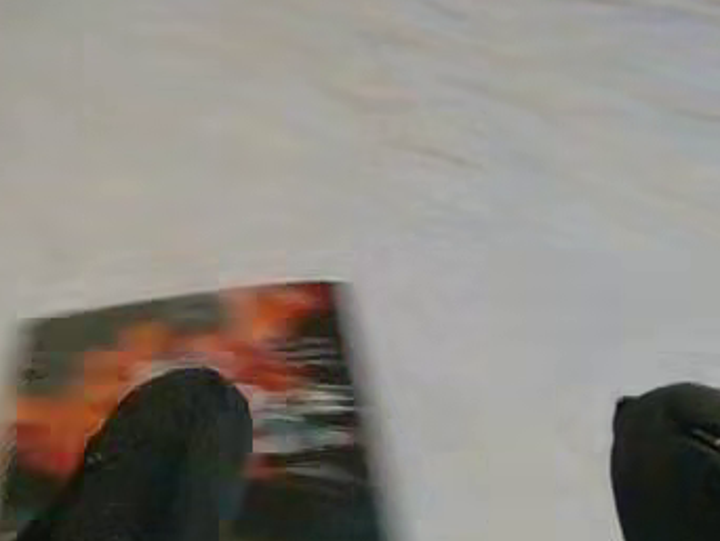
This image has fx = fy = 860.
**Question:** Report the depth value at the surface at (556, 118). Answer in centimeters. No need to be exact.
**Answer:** 55

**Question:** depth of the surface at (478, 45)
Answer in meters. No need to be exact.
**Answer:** 0.65

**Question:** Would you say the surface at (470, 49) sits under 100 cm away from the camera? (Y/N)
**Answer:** Y

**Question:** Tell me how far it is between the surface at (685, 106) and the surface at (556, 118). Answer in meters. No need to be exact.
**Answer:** 0.09

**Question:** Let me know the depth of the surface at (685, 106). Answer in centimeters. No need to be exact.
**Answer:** 56

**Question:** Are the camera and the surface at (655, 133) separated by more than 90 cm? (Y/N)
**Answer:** N

